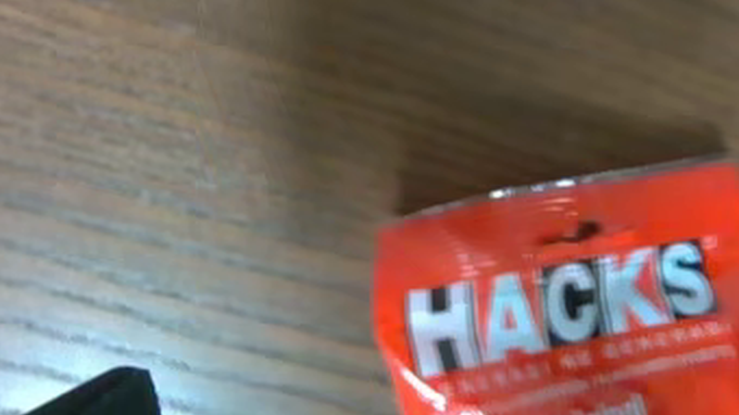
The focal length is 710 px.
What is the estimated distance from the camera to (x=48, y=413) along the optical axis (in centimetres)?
8.5

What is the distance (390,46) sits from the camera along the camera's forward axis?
198 millimetres

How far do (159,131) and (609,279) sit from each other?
12.6 centimetres

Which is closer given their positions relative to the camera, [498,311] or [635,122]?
[498,311]

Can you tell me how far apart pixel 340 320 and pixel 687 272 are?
9.8 centimetres

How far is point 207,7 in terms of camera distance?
193mm

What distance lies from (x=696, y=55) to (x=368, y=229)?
0.12 m

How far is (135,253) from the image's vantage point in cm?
19.7

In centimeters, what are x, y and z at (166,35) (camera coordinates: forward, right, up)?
(19.3, -5.2, 4.5)

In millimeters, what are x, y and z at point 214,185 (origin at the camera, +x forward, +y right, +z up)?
(197, -40, 6)

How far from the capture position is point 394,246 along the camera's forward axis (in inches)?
6.56

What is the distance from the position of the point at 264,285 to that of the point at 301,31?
0.07 metres

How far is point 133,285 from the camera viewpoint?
197 millimetres

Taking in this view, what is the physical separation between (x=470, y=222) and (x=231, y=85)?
0.07 metres

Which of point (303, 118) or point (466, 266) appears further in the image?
point (303, 118)

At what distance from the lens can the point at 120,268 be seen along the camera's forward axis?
0.20 meters

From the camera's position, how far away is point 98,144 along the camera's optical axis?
19.4cm

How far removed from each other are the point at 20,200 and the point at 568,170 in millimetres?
147

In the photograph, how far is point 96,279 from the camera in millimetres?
196

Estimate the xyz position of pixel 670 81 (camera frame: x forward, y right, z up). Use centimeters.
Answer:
(20.7, 9.3, 3.9)
